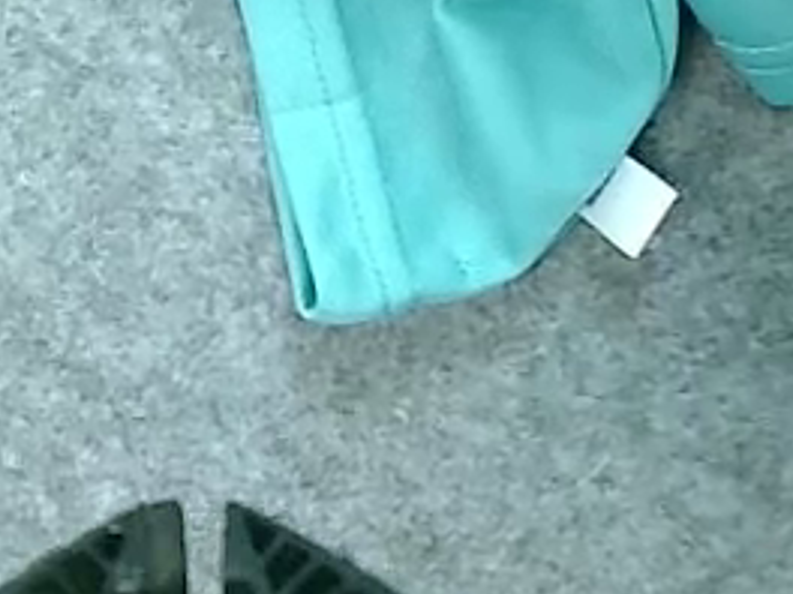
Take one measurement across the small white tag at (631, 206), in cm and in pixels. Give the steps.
Actual size: about 1.3 cm
Edges: (607, 236), (656, 176)
Size in pixels = sqrt((656 - 607)^2 + (236 - 176)^2) = 77 px
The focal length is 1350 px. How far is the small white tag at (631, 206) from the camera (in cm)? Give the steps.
Depth = focal length * actual size / size in pixels = 1350 * 1.3 / 77 = 22.8 cm
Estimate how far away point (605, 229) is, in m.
0.238
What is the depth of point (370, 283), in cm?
23.9
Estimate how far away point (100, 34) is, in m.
0.258
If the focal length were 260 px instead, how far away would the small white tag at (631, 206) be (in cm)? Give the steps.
Depth = focal length * actual size / size in pixels = 260 * 1.3 / 77 = 4.4 cm
